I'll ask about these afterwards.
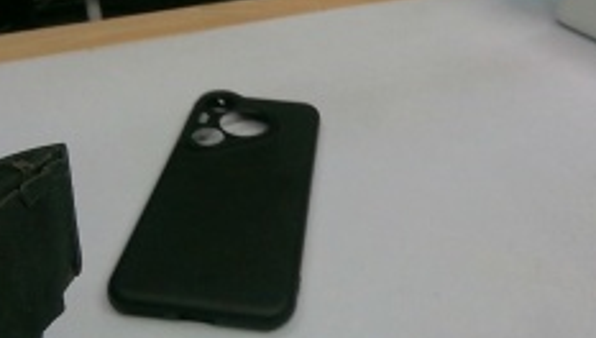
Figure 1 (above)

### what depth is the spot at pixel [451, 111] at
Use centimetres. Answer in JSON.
{"estimate_cm": 36.6}

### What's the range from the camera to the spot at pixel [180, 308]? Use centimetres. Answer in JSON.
{"estimate_cm": 22.1}

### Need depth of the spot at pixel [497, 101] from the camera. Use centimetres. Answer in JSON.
{"estimate_cm": 37.9}

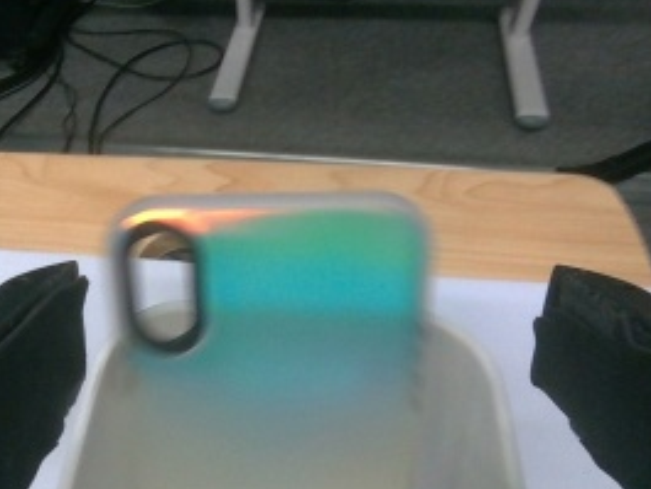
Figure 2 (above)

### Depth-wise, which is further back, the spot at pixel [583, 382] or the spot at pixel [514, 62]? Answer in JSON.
{"estimate": "spot at pixel [514, 62]"}

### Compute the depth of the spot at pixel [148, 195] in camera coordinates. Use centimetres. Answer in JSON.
{"estimate_cm": 32.0}

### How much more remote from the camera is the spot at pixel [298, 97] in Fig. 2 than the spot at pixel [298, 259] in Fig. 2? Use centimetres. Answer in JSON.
{"estimate_cm": 131.2}

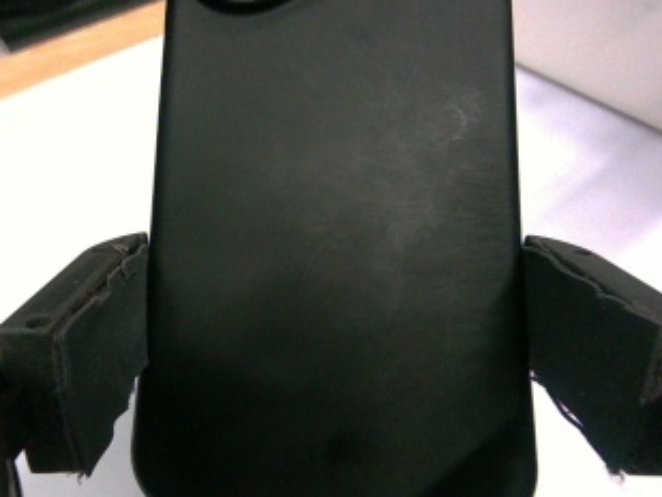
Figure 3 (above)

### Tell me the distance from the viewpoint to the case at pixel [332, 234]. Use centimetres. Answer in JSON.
{"estimate_cm": 9.3}

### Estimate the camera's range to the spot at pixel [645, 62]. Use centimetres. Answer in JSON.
{"estimate_cm": 29.4}

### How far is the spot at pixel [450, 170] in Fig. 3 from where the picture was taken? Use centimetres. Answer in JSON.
{"estimate_cm": 9.6}

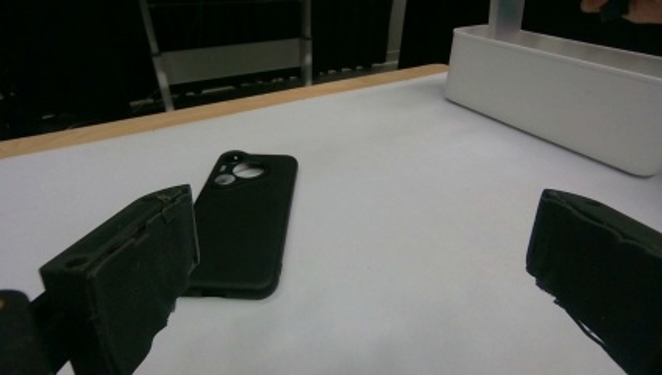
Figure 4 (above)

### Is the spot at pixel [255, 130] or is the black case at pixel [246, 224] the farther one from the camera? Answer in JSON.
{"estimate": "spot at pixel [255, 130]"}

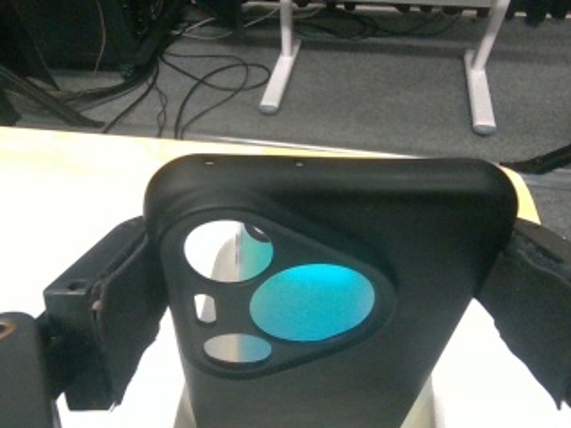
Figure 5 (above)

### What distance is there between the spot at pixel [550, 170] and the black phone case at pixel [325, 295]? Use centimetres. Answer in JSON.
{"estimate_cm": 130.9}

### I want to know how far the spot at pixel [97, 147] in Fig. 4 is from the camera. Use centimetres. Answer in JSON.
{"estimate_cm": 35.6}

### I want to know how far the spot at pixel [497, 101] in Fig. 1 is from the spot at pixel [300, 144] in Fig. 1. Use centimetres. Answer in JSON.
{"estimate_cm": 15.5}

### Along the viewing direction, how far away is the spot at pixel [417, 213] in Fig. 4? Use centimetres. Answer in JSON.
{"estimate_cm": 28.5}

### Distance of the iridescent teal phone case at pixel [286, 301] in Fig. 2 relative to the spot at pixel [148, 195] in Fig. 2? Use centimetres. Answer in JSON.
{"estimate_cm": 24.5}

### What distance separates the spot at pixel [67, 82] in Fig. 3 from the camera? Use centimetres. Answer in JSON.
{"estimate_cm": 32.8}

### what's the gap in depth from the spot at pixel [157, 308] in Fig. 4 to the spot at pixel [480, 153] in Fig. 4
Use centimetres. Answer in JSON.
{"estimate_cm": 30.4}

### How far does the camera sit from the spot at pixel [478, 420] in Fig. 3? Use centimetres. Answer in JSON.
{"estimate_cm": 9.0}

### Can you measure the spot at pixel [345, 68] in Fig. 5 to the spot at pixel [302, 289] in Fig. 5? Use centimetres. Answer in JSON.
{"estimate_cm": 164.3}

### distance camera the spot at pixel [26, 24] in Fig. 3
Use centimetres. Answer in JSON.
{"estimate_cm": 153.6}

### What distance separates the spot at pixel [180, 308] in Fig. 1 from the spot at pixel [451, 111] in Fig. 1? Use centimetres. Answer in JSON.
{"estimate_cm": 22.7}

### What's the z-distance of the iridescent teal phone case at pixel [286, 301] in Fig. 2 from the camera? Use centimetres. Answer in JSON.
{"estimate_cm": 10.2}

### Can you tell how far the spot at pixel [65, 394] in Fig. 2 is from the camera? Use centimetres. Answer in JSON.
{"estimate_cm": 7.7}

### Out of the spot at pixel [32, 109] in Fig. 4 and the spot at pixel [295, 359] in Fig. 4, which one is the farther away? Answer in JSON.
{"estimate": "spot at pixel [32, 109] in Fig. 4"}

